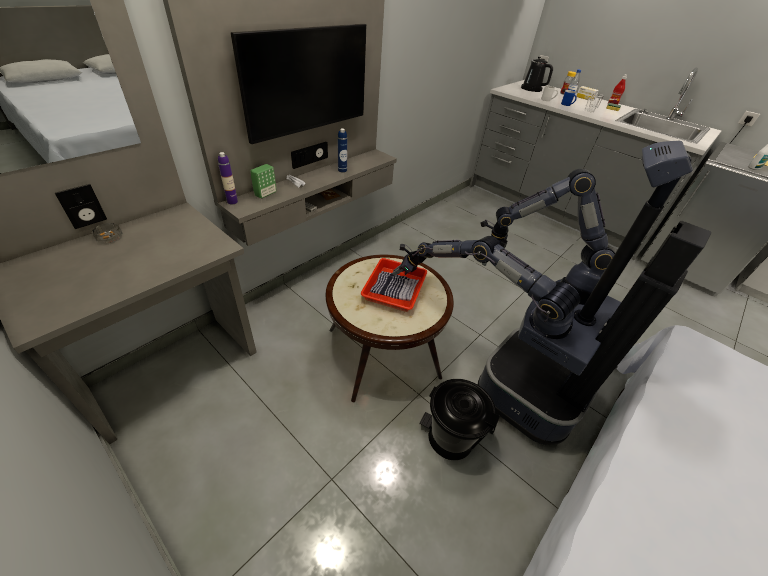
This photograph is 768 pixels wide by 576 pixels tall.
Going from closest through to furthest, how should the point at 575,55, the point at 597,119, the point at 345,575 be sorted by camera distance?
the point at 345,575, the point at 597,119, the point at 575,55

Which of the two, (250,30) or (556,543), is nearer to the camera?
(556,543)

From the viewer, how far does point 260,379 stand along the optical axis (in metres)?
1.968

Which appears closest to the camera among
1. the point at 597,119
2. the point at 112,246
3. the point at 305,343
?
the point at 112,246

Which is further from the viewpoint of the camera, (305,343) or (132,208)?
(305,343)

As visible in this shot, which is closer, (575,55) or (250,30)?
(250,30)

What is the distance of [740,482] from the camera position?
1237 mm

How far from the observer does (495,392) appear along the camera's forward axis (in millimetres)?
1800

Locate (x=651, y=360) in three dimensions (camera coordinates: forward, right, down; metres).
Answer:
(1.640, 1.170, 0.317)

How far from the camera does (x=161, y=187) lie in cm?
163.0

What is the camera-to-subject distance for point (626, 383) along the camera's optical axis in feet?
6.323

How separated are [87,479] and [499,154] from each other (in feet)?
11.462

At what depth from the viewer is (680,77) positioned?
279.5 cm

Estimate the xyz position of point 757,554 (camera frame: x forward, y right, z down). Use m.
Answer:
(1.084, 1.080, 0.770)

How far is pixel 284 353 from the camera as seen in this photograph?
2.102 metres

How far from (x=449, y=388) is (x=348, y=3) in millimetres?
1882

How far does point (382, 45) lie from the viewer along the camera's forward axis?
2.143m

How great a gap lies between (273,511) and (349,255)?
1740 millimetres

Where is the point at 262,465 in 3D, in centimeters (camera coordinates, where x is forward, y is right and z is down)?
(164.8, -53.4, 78.0)

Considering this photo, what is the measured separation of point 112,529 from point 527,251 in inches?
114.81

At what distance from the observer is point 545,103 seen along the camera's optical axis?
2.959 metres

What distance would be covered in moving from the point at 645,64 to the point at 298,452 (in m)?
3.652

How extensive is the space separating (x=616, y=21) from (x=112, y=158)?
355.4 centimetres
